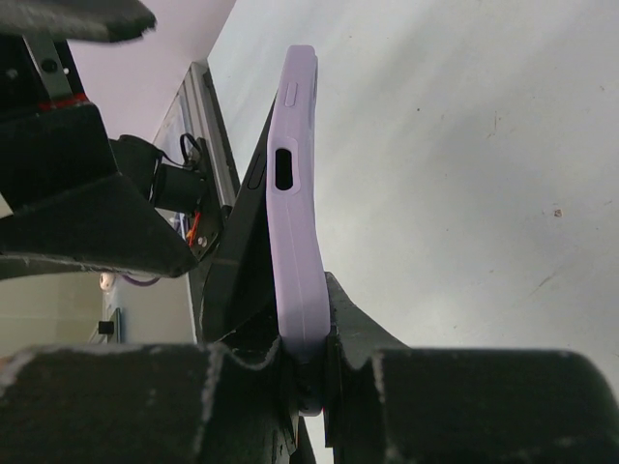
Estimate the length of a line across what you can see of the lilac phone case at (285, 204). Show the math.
Actual size ≈ 1.2 cm
Edges: (267, 205), (313, 203)
Size in the image = √((313 − 267)² + (205 − 203)²) = 46 px
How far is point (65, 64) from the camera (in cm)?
16.0
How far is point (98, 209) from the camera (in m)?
0.173
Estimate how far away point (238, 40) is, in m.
0.568
